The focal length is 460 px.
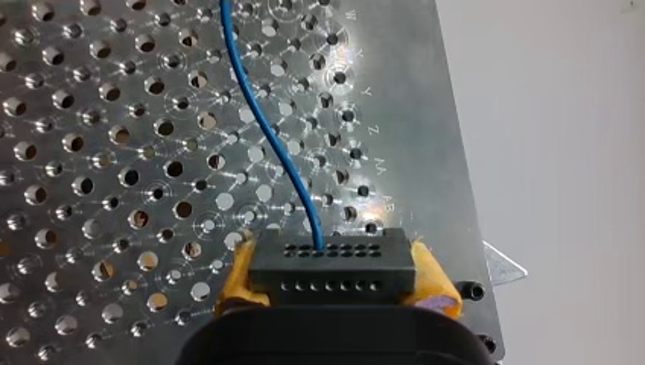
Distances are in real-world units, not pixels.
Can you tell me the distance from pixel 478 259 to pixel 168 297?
0.539 feet

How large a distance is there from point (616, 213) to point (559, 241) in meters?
0.048

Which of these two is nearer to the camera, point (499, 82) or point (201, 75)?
point (201, 75)

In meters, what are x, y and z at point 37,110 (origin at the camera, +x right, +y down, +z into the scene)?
(-0.129, -0.038, 0.207)

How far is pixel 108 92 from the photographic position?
8.41 inches

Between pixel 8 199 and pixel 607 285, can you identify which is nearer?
pixel 8 199

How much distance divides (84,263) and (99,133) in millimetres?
60

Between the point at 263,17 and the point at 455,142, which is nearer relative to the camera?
the point at 263,17

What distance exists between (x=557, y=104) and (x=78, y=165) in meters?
0.272

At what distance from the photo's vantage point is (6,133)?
20.4 cm

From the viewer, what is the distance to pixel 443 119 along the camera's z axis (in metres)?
0.251

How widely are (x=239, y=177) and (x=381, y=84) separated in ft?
0.293

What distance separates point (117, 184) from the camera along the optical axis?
214 mm

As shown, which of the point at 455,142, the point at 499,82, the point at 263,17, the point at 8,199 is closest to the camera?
the point at 8,199

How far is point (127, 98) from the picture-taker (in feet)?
0.706

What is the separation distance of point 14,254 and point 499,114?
26.5 centimetres

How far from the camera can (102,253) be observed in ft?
0.696

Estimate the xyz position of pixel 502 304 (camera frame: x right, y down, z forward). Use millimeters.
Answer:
(108, 66, 277)

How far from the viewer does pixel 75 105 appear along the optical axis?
21.0cm

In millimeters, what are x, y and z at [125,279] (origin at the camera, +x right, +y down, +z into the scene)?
(-93, 39, 214)

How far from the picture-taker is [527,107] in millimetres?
281

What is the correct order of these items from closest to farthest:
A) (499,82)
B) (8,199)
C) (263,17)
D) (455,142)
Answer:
1. (8,199)
2. (263,17)
3. (455,142)
4. (499,82)

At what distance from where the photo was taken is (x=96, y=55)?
0.699ft
